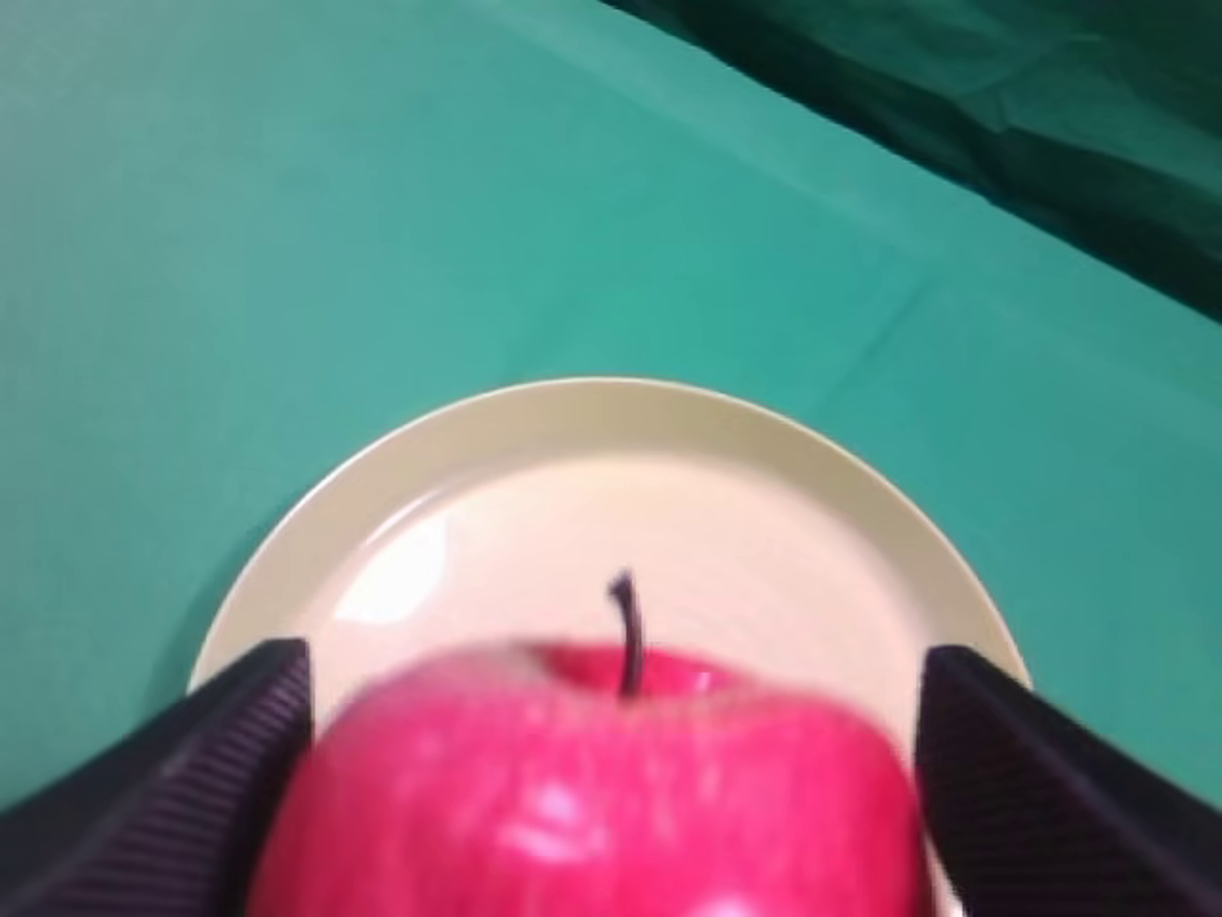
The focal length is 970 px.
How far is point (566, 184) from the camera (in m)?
0.362
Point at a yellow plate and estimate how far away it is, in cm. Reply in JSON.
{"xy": [575, 497], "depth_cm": 27.0}
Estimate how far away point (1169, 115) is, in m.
0.346
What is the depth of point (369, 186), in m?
0.352
